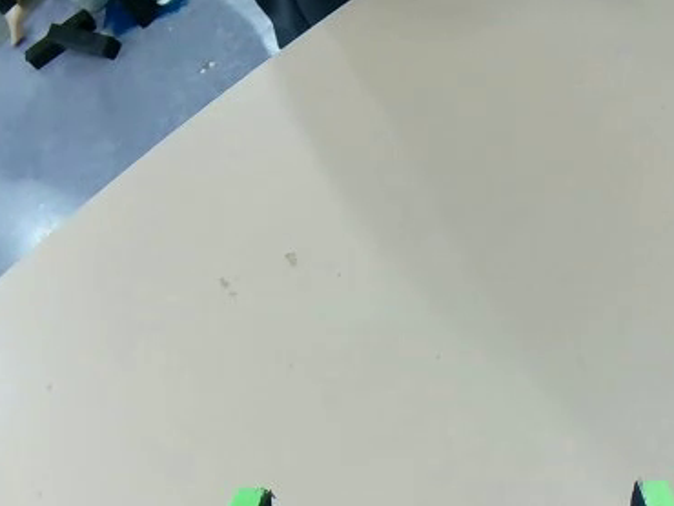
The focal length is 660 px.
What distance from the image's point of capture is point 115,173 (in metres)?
1.803

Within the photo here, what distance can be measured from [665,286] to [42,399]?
0.509m

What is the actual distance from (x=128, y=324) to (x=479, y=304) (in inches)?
11.28

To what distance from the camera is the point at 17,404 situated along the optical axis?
540 mm

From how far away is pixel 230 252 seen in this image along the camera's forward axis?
1.710 feet

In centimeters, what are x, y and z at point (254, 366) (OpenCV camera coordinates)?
(-6.1, 8.4, 47.9)

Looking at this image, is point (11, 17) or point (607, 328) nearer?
point (607, 328)

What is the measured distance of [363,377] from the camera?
451 millimetres

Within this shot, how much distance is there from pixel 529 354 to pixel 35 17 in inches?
96.74

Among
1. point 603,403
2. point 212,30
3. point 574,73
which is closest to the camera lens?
point 603,403

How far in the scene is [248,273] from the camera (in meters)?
0.510

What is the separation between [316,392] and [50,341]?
0.860 feet

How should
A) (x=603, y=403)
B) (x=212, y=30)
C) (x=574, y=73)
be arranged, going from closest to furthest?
1. (x=603, y=403)
2. (x=574, y=73)
3. (x=212, y=30)

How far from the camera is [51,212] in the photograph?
1837 millimetres

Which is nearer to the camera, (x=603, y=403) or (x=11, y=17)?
(x=603, y=403)

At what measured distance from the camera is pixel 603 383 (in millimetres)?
397

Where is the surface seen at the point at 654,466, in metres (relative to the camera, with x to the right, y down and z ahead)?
(0.200, 0.134, 0.366)

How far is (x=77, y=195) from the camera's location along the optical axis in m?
1.823

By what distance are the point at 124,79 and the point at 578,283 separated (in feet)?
5.977

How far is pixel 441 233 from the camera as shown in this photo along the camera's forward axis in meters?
0.470

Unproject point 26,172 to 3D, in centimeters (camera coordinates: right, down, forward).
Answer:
(-99.5, -26.4, 194.4)

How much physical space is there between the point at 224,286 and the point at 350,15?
0.886 feet

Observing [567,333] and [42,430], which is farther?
[42,430]
